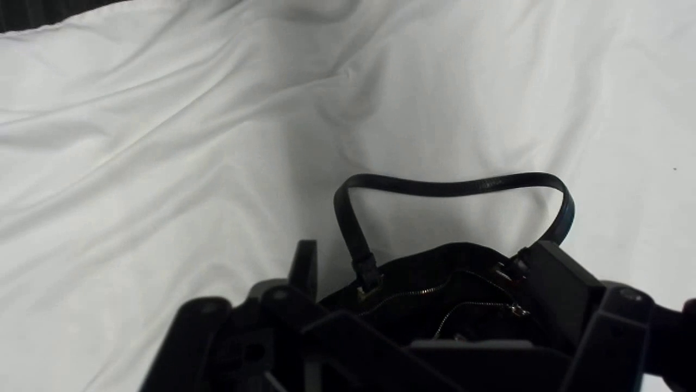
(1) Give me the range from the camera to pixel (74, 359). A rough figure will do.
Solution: about 39 cm
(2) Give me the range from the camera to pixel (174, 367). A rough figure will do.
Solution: about 9 cm
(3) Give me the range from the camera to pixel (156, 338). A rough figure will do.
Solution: about 40 cm
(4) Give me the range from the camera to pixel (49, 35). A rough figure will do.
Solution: about 38 cm
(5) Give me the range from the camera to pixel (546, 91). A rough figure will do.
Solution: about 42 cm
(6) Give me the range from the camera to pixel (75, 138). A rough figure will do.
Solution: about 39 cm
